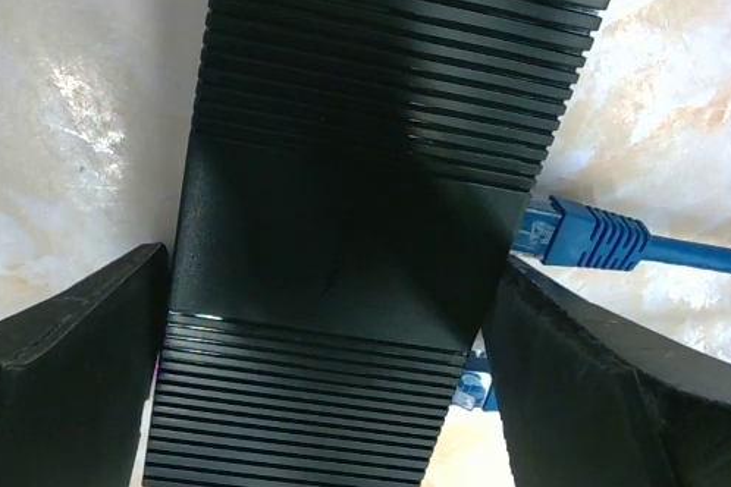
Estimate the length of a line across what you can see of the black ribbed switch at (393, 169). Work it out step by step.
Physical size ~ 6.4 cm
Opposite edges: (189, 140), (531, 190)
Size in the image = sqrt((531 - 189)**2 + (190 - 140)**2) = 346 px
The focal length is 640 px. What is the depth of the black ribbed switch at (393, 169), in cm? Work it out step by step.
Distance = focal length * physical size / size in the image = 640 * 6.4 / 346 = 11.8 cm
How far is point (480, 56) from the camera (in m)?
0.107
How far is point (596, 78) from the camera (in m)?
0.137
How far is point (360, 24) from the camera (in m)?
0.105
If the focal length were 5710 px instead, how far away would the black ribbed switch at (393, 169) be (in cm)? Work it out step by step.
Distance = focal length * physical size / size in the image = 5710 * 6.4 / 346 = 105.6 cm
